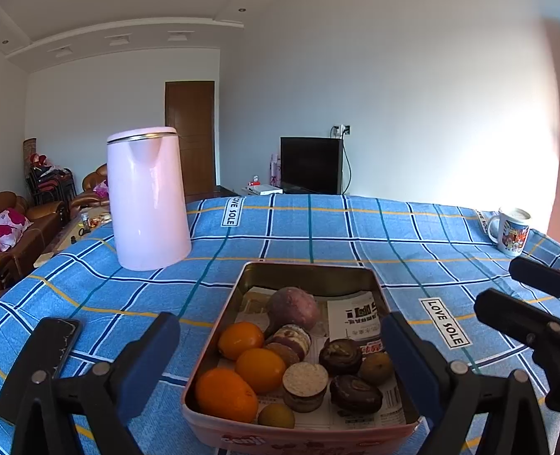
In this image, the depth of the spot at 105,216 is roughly 65.0in.
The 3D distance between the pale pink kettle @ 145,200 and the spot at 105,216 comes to 69.4in.
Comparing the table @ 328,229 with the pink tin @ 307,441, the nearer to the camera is the pink tin.
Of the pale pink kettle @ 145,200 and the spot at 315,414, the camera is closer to the spot at 315,414.
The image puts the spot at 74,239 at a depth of 51.5in.
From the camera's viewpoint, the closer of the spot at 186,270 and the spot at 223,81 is the spot at 186,270.
